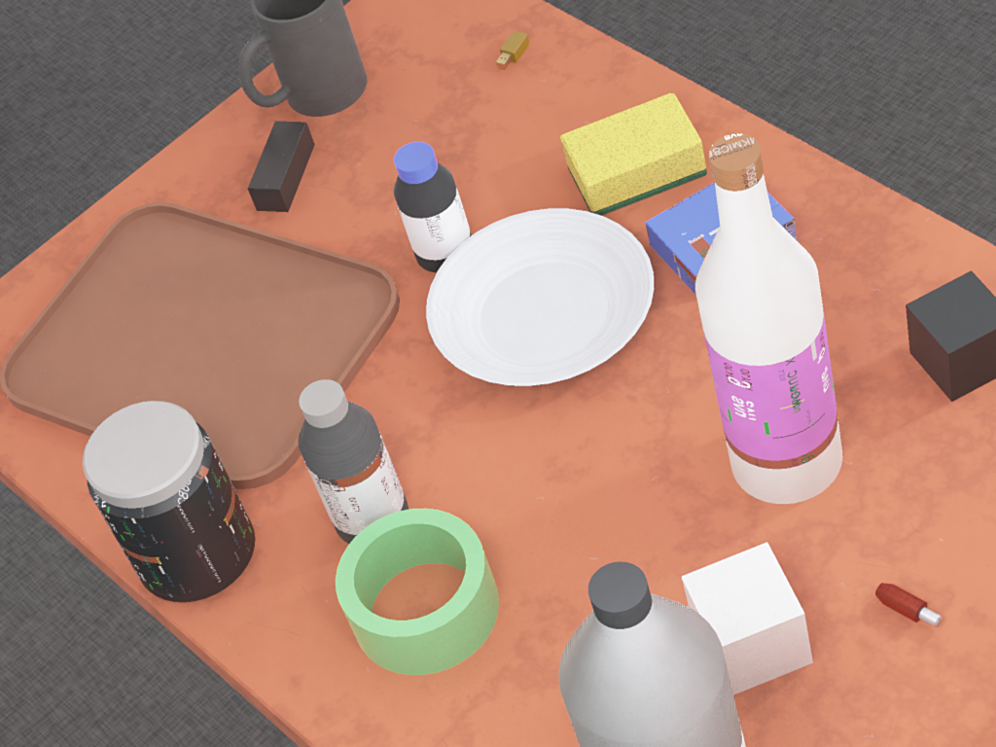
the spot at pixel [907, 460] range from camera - 5 ft
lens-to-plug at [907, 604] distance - 5 ft
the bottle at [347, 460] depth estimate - 5 ft
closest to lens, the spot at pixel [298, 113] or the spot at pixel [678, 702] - the spot at pixel [678, 702]
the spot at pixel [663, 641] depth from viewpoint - 4 ft
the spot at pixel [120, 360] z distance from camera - 6 ft
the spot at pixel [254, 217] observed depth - 6 ft
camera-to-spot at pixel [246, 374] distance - 5 ft
